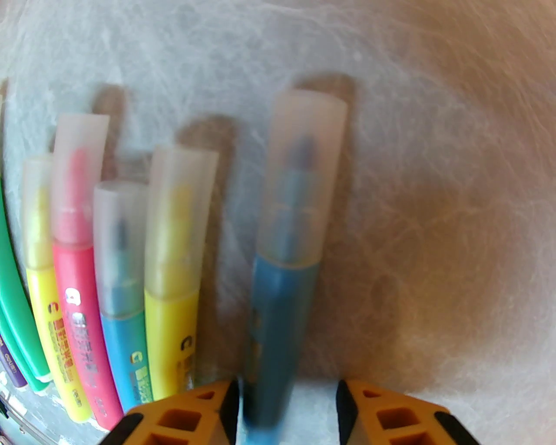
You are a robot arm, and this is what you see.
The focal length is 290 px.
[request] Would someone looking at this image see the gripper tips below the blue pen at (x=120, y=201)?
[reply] Yes
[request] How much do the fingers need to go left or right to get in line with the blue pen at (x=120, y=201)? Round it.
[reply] 0.04 meters left
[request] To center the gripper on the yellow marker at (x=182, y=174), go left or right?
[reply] Left
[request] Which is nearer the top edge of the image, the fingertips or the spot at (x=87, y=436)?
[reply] The fingertips
